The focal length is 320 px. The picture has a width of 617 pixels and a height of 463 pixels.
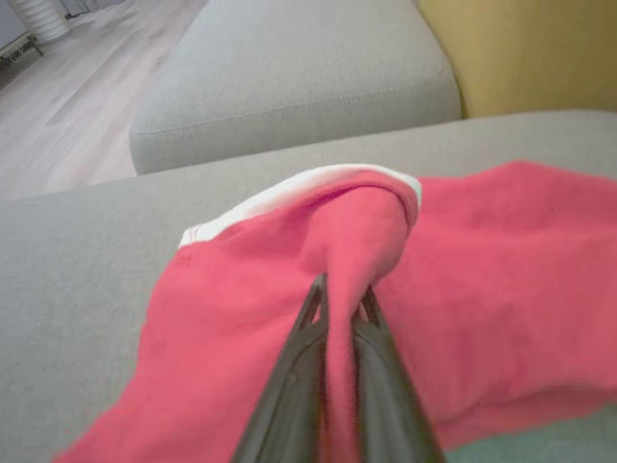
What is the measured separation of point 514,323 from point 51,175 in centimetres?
154.5

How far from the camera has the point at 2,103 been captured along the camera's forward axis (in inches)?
78.13

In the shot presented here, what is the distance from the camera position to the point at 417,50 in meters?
0.510

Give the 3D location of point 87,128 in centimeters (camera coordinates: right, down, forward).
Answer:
(-94.1, -43.6, 144.8)

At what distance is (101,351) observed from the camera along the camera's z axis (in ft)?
0.713

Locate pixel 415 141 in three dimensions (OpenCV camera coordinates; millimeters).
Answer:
(111, -93, 326)

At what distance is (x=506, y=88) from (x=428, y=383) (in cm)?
43.4

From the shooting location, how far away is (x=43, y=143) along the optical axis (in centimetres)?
145.5

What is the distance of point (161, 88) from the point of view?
0.590 metres

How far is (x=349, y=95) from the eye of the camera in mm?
480

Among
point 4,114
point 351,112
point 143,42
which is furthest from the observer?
point 143,42

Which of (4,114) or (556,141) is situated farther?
(4,114)

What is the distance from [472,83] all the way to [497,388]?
1.569ft

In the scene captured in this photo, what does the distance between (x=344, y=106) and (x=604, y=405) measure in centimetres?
45.1

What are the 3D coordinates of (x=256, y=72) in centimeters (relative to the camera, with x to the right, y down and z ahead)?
(-8.2, -25.6, 54.0)

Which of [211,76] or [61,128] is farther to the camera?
[61,128]

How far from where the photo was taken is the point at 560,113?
13.02 inches

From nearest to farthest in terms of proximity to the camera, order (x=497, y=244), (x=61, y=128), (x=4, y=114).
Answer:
(x=497, y=244) < (x=61, y=128) < (x=4, y=114)

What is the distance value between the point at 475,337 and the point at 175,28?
8.668 feet

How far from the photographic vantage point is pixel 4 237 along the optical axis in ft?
1.152

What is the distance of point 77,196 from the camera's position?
383 millimetres

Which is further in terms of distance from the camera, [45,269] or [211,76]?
[211,76]

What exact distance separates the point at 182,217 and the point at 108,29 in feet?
10.166
